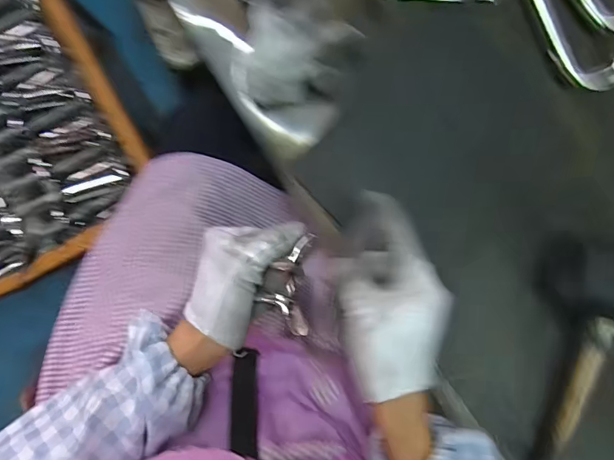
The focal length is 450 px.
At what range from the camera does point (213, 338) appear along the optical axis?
31.9 cm

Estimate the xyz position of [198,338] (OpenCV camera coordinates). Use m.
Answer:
(-0.078, 0.078, 0.318)

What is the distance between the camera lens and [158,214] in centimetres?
49.3

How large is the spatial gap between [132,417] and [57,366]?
190mm

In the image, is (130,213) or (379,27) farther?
(130,213)

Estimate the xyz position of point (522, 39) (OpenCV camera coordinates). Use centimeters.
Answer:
(19.0, -16.8, 41.9)

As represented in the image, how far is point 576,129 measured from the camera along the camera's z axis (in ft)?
1.392

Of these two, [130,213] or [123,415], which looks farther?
[130,213]

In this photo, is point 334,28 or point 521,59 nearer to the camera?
point 334,28

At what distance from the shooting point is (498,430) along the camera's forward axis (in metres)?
0.452

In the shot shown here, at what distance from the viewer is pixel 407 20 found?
1.346 ft

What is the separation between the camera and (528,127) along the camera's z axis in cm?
42.3

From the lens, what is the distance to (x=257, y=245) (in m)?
0.311

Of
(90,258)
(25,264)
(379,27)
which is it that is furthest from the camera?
(25,264)

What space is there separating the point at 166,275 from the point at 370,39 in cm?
29.9

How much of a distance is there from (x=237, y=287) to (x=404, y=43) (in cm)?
26.6

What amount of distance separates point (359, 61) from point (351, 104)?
0.123ft

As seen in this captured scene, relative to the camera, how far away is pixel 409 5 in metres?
0.407

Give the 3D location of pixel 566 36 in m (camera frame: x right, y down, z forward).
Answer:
(0.227, -0.169, 0.416)

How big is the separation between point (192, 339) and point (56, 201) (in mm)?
437

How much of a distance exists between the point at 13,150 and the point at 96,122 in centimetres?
11.9

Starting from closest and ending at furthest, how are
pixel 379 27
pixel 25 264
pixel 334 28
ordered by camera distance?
pixel 334 28
pixel 379 27
pixel 25 264

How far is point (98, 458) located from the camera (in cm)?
30.6
